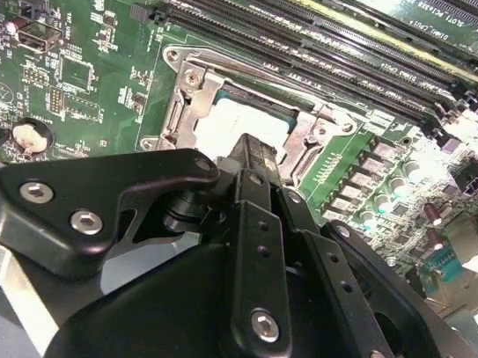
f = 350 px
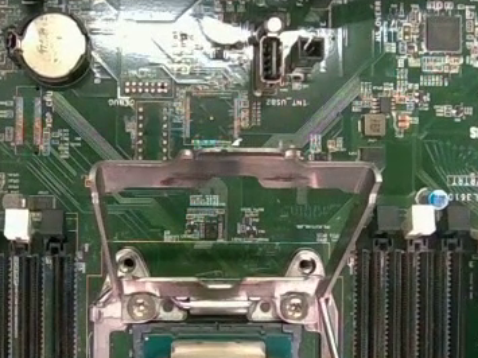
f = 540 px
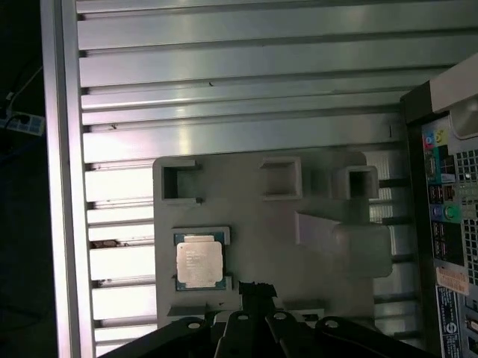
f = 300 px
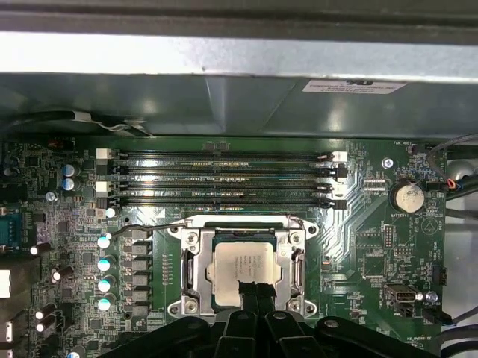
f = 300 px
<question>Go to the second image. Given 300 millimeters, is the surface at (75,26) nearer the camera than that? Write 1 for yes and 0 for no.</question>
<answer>1</answer>
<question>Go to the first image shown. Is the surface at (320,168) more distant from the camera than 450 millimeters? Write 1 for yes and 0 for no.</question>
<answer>0</answer>
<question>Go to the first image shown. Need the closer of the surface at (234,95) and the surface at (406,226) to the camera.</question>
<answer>Closer: the surface at (234,95)</answer>
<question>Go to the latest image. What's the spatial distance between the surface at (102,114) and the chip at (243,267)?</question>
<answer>Somewhere around 127 millimeters.</answer>
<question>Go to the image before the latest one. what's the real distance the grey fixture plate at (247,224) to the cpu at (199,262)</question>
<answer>About 60 millimeters, straight-line.</answer>
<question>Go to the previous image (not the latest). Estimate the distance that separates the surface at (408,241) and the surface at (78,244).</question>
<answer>That's roughly 340 millimeters.</answer>
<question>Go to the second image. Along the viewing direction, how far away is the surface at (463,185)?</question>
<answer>That's 177 millimeters.</answer>
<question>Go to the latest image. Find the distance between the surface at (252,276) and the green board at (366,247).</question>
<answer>Best guess: 83 millimeters.</answer>
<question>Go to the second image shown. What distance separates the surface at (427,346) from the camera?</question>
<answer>The depth is 168 millimeters.</answer>
